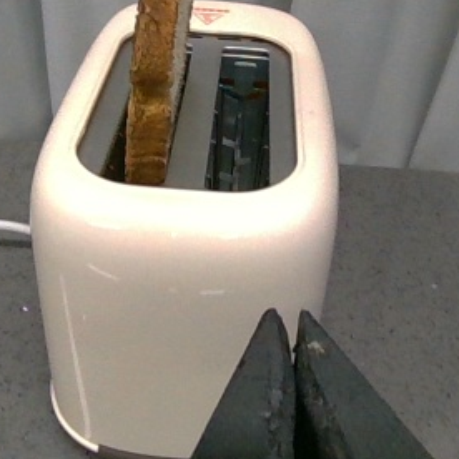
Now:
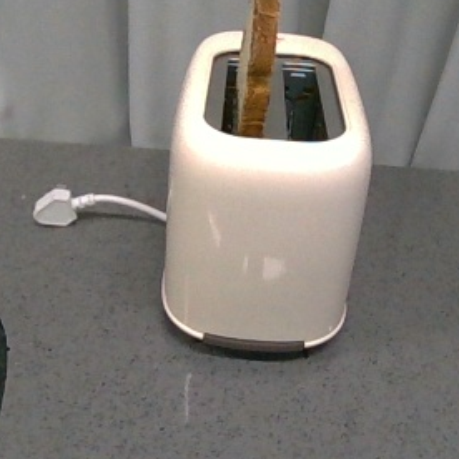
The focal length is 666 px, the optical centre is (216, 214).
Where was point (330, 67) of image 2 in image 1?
[289, 54]
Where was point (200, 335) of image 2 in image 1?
[95, 447]
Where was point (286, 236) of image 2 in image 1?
[204, 331]
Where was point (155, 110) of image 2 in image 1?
hidden
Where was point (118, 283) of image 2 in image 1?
[4, 349]
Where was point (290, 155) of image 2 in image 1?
[206, 211]
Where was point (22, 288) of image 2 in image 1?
out of view
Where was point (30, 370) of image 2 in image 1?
out of view
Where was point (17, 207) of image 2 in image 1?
out of view
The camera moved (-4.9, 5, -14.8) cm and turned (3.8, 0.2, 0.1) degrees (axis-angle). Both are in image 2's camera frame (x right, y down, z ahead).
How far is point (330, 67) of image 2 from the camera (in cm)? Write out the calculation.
In image 1: (289, 54)
Lens distortion: small
With the camera's turn undone = (289, 54) rotated by (-3.8, -0.2, -0.1) degrees = (285, 100)
Shift in x = 285 − 330 = -45 px
Pixels from centre = 285 − 216 = 69 px
Depth = (focal length × move right − pixels from centre × move ahead) / shift = (666 × (-4.9) − 69 × (-14.8)) / (-45) = (-3263.4 − (-1021.2)) / (-45) = -2242.2 / (-45) = 49.8 cm
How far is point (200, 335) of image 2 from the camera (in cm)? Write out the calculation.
In image 1: (95, 447)
Lens distortion: small
With the camera's turn undone = (95, 447) rotated by (-3.8, -0.2, -0.1) degrees = (90, 498)
Shift in y = 498 − 335 = 163 px
Pixels from centre = 498 − 214 = 284 px
Depth = (focal length × move down − pixels from centre × move ahead) / shift = (666 × 5 − 284 × (-14.8)) / 163 = (3330 − (-4203.2)) / 163 = 7533.2 / 163 = 46.2 cm
